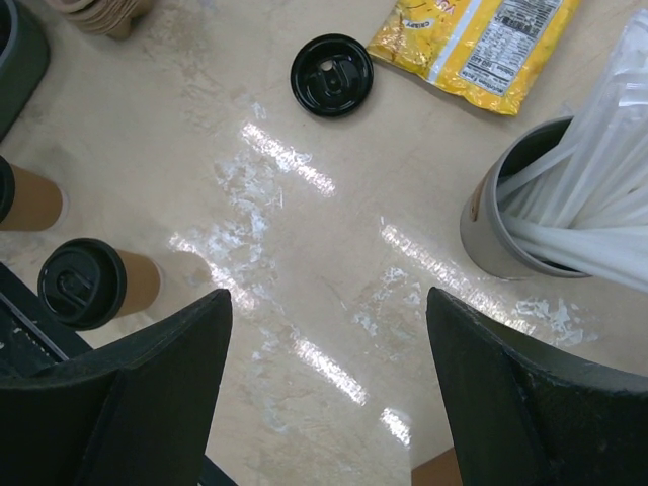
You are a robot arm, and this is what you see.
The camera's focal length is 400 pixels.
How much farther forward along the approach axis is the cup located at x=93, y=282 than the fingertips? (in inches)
The cup located at x=93, y=282 is 5 in ahead.

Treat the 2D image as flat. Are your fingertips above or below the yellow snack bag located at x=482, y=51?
In the 2D image, the fingertips are below the yellow snack bag located at x=482, y=51.

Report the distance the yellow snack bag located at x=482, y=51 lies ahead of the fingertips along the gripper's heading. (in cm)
Approximately 32 cm.

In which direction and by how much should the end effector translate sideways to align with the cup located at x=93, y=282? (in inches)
It's 9 in to the left.

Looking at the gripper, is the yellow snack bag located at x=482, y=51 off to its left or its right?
It's right for the yellow snack bag located at x=482, y=51.

